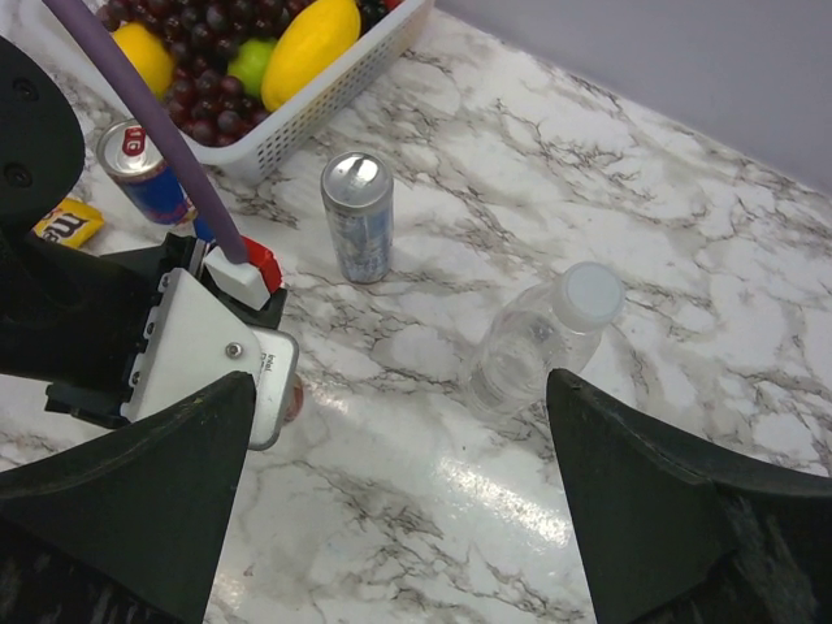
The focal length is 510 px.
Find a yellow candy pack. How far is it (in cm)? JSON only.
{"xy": [73, 221], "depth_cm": 46.8}
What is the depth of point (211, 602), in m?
0.387
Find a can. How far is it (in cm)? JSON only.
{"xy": [356, 182], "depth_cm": 35.4}
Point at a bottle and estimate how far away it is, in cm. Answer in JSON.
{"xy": [550, 328], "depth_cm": 26.4}
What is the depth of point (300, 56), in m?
0.433
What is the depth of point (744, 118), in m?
0.526
